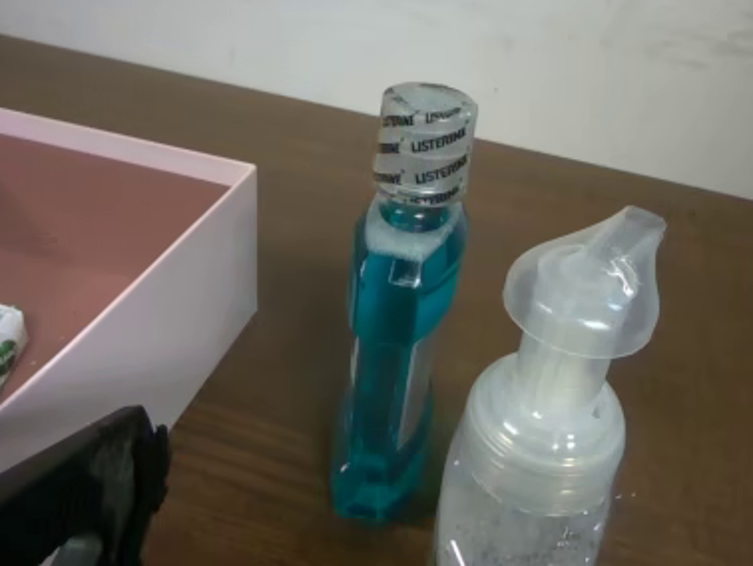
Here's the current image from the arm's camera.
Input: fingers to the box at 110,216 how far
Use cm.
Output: Around 32.1 centimetres
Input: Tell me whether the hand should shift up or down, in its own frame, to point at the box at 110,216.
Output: Down
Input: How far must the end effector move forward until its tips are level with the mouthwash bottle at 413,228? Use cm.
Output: Around 11.8 centimetres
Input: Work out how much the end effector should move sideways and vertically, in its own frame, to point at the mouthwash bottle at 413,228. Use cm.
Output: Left: 1.8 centimetres, then down: 2.4 centimetres
